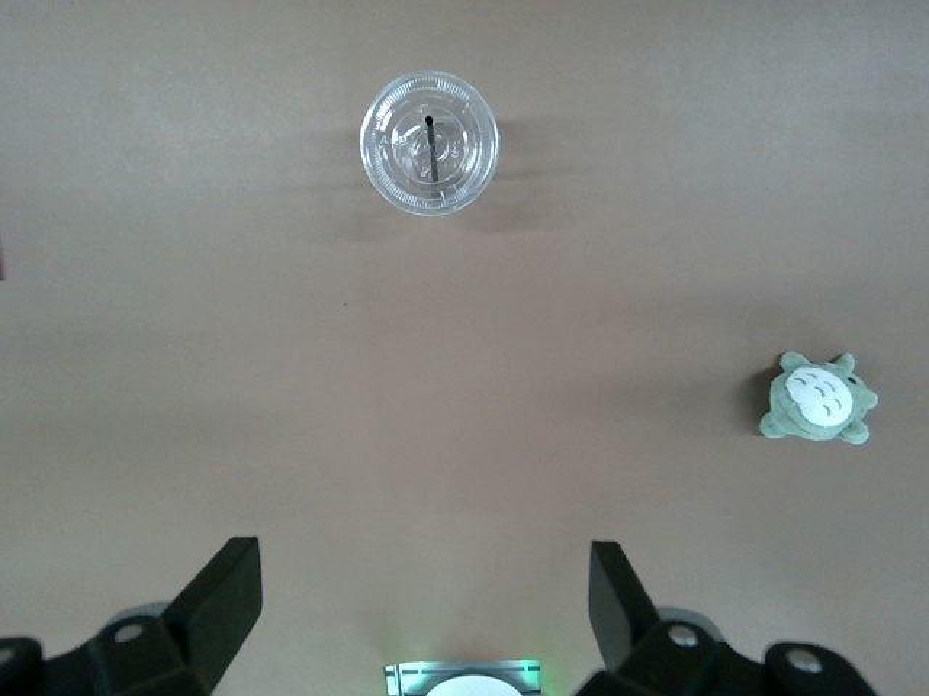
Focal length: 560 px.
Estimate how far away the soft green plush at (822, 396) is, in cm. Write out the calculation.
True size ≈ 10.7 cm
Endpoints: (772, 393), (877, 400)
Size in the image = √((877 − 772)² + (400 − 393)²) = 105 px
Distance from the camera = focal length × true size ÷ size in the image = 560 × 10.7 ÷ 105 = 57.1 cm
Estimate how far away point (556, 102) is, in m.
0.523
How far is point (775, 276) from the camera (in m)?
0.565
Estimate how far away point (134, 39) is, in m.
0.510
